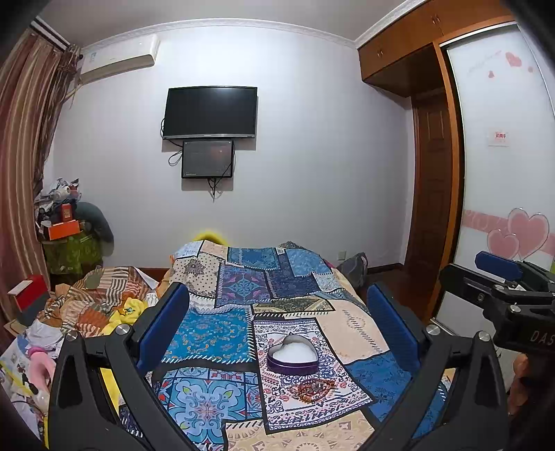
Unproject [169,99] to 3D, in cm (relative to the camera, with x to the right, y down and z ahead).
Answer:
(-84.7, -96.8, 130.5)

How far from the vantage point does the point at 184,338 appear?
16.17 inches

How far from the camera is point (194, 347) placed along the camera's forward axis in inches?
15.24

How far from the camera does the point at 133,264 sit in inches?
60.73

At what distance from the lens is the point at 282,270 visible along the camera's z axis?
3.219ft

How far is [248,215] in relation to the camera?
1.718 m

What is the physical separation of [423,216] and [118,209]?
2890 millimetres

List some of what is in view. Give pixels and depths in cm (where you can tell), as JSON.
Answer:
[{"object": "red box", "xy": [28, 295]}, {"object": "striped blanket", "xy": [101, 302]}, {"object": "TV", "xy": [211, 113], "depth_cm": 141.8}, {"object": "patchwork bedspread", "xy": [215, 333], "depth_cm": 45.0}, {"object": "purple heart-shaped tin", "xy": [292, 355], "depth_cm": 36.8}, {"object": "wardrobe", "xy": [500, 156]}]

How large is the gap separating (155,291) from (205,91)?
1.447 m

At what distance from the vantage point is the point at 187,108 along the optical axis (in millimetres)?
1364

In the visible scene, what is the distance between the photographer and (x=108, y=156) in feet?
4.351

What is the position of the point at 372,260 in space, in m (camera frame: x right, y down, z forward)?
(1.024, 0.395, 2.133)

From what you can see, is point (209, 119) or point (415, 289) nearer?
point (209, 119)

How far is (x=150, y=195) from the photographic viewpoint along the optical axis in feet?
4.894

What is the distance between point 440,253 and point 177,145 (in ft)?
8.299

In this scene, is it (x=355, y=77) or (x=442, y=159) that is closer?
(x=442, y=159)

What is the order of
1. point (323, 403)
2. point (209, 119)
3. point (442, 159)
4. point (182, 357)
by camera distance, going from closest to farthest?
1. point (323, 403)
2. point (182, 357)
3. point (209, 119)
4. point (442, 159)

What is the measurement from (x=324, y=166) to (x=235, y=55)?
1.300 metres
